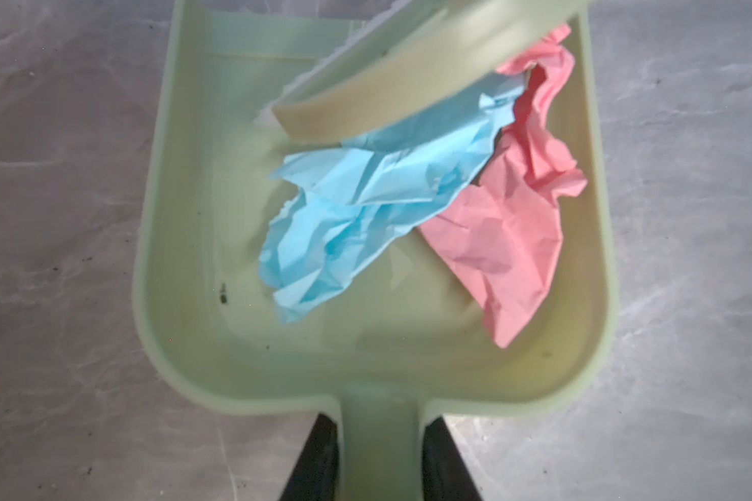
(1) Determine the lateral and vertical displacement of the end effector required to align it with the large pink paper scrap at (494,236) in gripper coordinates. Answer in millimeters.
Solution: Right by 34 millimeters, up by 40 millimeters
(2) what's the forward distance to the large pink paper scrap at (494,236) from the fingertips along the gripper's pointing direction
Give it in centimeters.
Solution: 2.3 centimeters
